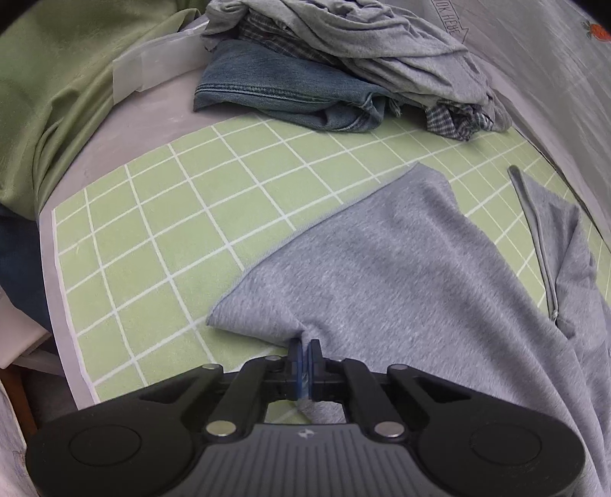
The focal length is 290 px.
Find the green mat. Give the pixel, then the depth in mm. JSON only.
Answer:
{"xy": [172, 214], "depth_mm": 195}

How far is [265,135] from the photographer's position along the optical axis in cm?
24.0

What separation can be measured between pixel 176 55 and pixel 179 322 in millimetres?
328

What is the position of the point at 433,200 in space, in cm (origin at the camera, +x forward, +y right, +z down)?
(20.9, 10.4, -6.3)

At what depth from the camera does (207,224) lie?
19.4 centimetres

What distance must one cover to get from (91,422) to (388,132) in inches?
12.70

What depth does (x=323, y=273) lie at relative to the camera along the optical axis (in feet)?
0.574

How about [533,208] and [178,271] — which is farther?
[533,208]

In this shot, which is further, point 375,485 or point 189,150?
point 189,150

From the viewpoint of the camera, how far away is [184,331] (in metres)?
0.162

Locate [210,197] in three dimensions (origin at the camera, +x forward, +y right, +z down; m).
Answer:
(0.204, -0.072, -0.062)

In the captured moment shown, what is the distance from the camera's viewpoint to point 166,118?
24.3 cm

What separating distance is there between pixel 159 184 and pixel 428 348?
0.236m

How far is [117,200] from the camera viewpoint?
0.640 feet

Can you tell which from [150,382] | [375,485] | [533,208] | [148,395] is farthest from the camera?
[533,208]

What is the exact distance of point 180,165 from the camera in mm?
216

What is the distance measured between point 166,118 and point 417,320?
0.304 m

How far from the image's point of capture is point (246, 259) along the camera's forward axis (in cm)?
18.6
